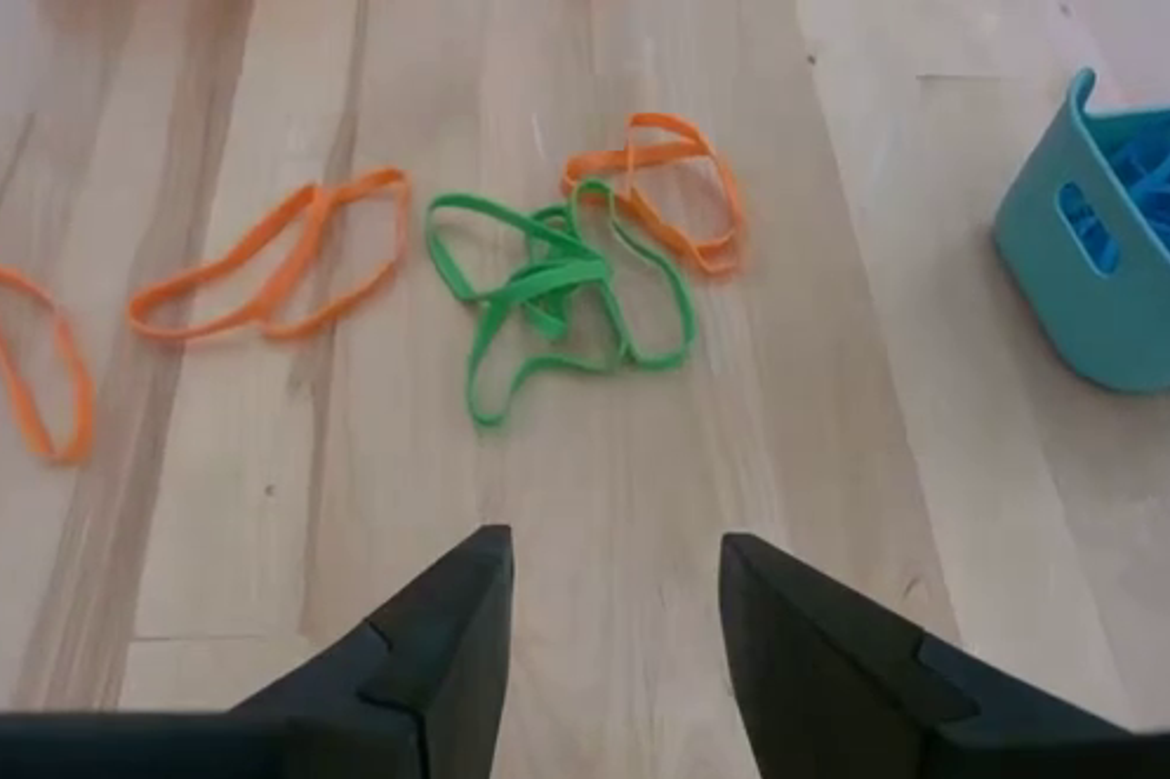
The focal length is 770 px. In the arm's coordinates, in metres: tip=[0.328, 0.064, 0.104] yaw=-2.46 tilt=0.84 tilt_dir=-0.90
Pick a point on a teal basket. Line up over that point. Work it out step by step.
Teal basket: at (1147, 333)
Where the gripper would land: (580, 682)
Error right in the image ≈ 0.172 m
Error up in the image ≈ 0.098 m
Image right, in the arm's axes = (cos(yaw), sin(yaw)) = (cos(-2.46), sin(-2.46)) = (-0.777, -0.630)
Image up, in the arm's axes = (-sin(yaw), cos(yaw)) = (0.630, -0.777)
Move = error right × image right + error up × image up = 0.172 × (-0.777, -0.630) + 0.098 × (0.630, -0.777) = (-0.072, -0.185) m
Target = tip + move = (0.328, 0.064) + (-0.072, -0.185) = (0.256, -0.121) m
Distance to move = √((-0.072)² + (-0.185)²) = 0.199 m
Lined up already (within 0.02 m)? 0.199 ≥ 0.02, so no
